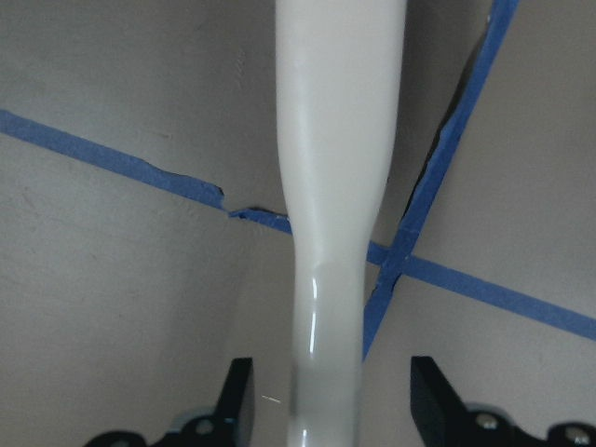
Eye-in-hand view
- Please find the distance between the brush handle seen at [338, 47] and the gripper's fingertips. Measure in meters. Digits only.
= 0.115
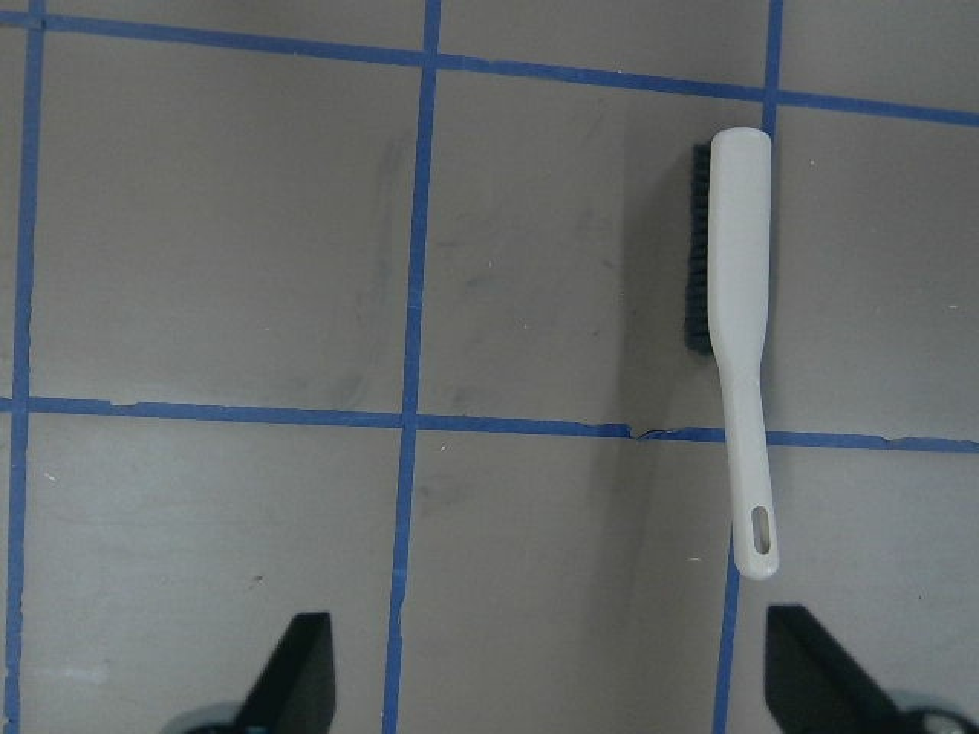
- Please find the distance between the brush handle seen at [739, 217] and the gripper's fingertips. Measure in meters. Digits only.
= 0.347
